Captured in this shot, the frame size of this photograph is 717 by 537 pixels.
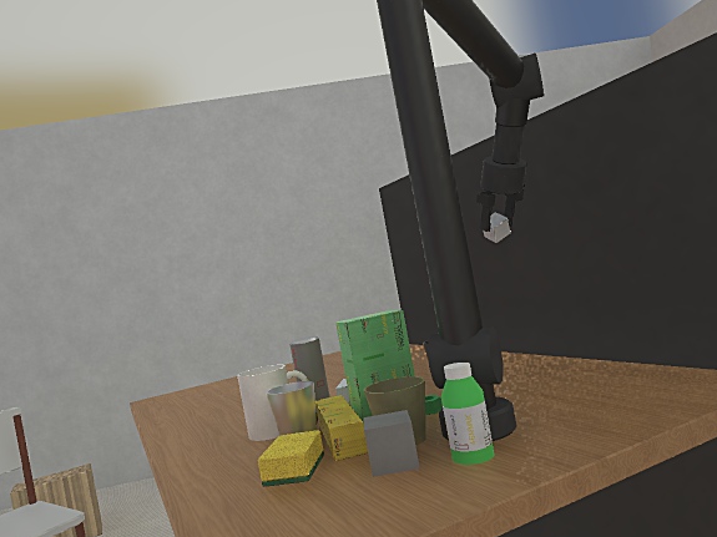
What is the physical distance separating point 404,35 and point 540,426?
1.698 ft

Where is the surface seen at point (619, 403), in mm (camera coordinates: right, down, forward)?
(346, 179, 754)

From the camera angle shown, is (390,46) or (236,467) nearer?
(390,46)

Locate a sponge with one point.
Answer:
[291,459]

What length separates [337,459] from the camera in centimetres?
72.6

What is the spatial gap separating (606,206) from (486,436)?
631mm

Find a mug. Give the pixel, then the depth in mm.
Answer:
(258, 400), 886 mm

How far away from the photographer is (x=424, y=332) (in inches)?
69.25

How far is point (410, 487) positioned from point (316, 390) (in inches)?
15.86

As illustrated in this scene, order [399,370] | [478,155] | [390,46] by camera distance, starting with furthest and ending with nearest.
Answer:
[478,155]
[399,370]
[390,46]

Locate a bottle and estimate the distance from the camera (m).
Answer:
(465,416), 0.631 m

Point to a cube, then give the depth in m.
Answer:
(498, 228), 1.092 m

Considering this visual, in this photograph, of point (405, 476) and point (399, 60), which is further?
point (399, 60)

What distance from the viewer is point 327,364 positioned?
153.5cm

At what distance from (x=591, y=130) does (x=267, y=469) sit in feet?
2.79

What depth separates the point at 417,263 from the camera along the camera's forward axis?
1.73 m

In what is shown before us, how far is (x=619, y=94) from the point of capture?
1020 millimetres

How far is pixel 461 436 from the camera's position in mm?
633

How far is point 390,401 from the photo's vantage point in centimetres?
71.7

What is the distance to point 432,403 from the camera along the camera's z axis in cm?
86.1

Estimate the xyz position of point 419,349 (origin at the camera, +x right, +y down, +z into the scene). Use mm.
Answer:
(162, 215, 1505)
